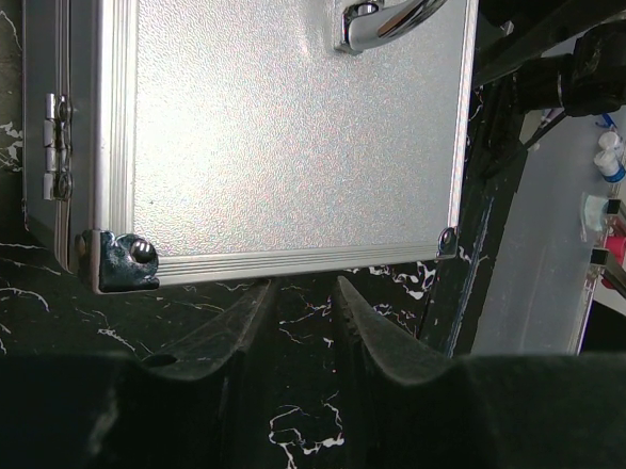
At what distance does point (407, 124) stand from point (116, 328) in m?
0.211

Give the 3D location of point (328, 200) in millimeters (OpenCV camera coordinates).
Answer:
(5, -11, 141)

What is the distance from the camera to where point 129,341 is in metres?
0.263

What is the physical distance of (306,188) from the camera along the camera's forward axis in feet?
0.434

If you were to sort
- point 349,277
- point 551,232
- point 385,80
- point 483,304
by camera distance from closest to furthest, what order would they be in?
point 385,80, point 349,277, point 483,304, point 551,232

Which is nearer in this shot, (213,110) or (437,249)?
(213,110)

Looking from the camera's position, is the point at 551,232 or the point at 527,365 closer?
the point at 527,365

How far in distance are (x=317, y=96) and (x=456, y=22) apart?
84 mm

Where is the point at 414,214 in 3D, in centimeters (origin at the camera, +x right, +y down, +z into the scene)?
(4.2, -0.8, 17.2)

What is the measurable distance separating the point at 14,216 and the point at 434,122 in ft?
0.708

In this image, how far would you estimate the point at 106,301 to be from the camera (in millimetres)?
251

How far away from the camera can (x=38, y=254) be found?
0.225 metres

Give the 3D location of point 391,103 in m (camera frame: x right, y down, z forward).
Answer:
(0.030, -0.049, 0.157)

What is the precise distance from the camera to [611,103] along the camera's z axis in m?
0.442

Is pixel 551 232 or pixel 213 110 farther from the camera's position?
pixel 551 232

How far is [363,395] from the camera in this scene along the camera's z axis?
6.4 centimetres

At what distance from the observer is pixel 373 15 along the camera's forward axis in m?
0.128

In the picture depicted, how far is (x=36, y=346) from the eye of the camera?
0.756 feet

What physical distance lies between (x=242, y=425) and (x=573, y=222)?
32.09 inches

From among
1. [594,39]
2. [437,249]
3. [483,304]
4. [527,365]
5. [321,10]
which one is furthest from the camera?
[483,304]

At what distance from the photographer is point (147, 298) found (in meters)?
0.268

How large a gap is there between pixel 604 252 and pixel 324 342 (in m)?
0.730

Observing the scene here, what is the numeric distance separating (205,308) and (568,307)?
74.1 centimetres
